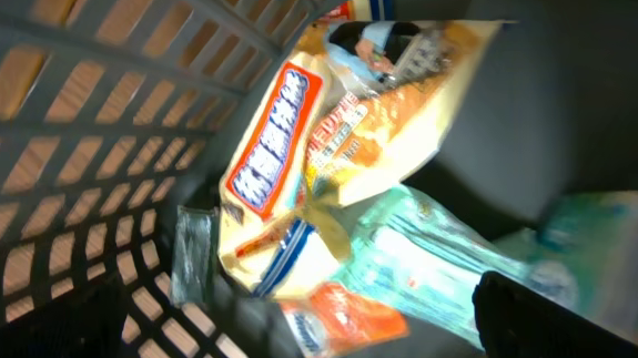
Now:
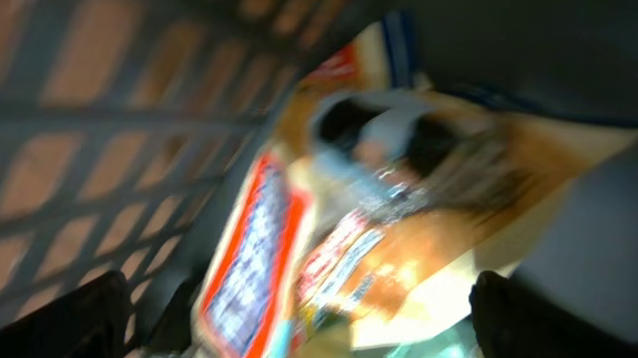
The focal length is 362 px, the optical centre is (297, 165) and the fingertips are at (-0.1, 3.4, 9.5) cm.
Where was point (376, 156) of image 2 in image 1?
[368, 52]
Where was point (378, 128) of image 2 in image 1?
[370, 32]
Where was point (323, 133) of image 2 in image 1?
[333, 40]
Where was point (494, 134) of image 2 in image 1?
[436, 27]
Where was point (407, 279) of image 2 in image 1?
[381, 140]
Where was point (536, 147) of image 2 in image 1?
[456, 31]
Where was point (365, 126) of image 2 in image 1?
[361, 32]
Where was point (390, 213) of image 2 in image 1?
[372, 91]
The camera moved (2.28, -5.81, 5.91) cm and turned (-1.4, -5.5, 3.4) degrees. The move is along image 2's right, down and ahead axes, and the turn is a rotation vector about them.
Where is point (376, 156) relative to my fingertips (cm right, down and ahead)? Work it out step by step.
Match in image 1: (368, 52)
Lens distortion: small
With the camera's turn undone = (368, 52) rotated by (1.4, 5.5, -3.4) degrees = (398, 34)
Parallax in y = 34 - 156 = -122 px
Pixels from centre = 34 - 165 = -131 px
Depth = (focal length · move down - pixels from centre · move ahead) / parallax = (362 · (-5.81) - (-131) · 5.91) / (-122) = (-2103.22 - (-774.21)) / (-122) = -1329.01 / (-122) = 10.9 cm
Right of the camera = (x - centre x) · depth / focal length = (376 - 297) · 10.9 / 362 = 2.4 cm
Down from the camera = (y - centre y) · depth / focal length = (156 - 165) · 10.9 / 362 = -0.3 cm
From the fingertips = (right, down, depth) - fingertips = (2.4, -0.3, 10.9) - (-0.1, 3.4, 9.5) = (2.5, -3.7, 1.4) cm
Between the fingers? no
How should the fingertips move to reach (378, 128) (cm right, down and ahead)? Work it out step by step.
Match in image 1: (370, 32)
Lens distortion: small
With the camera's turn undone = (370, 32) rotated by (1.4, 5.5, -3.4) degrees = (399, 13)
Parallax in y = 13 - 128 = -115 px
Pixels from centre = 13 - 165 = -152 px
Depth = (focal length · move down - pixels from centre · move ahead) / parallax = (362 · (-5.81) - (-152) · 5.91) / (-115) = (-2103.22 - (-898.32)) / (-115) = -1204.9 / (-115) = 10.5 cm
Right of the camera = (x - centre x) · depth / focal length = (378 - 297) · 10.5 / 362 = 2.3 cm
Down from the camera = (y - centre y) · depth / focal length = (128 - 165) · 10.5 / 362 = -1.1 cm
From the fingertips = (right, down, depth) - fingertips = (2.3, -1.1, 10.5) - (-0.1, 3.4, 9.5) = (2.4, -4.5, 1.0) cm
Between the fingers? no
